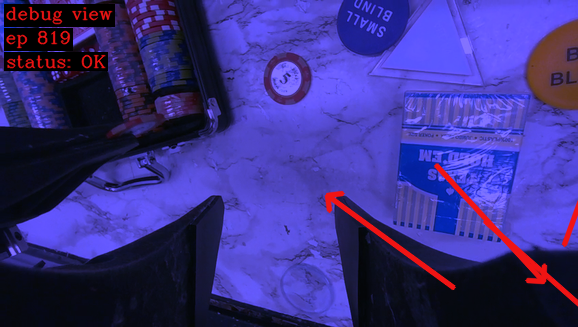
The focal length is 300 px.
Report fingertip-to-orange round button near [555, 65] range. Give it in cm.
17 centimeters
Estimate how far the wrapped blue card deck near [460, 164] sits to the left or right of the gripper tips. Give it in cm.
11 centimeters to the right
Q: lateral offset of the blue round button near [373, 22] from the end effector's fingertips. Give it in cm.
6 centimeters to the right
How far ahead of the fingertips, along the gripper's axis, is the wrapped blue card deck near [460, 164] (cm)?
3 centimeters
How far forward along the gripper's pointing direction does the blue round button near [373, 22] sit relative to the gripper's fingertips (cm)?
11 centimeters
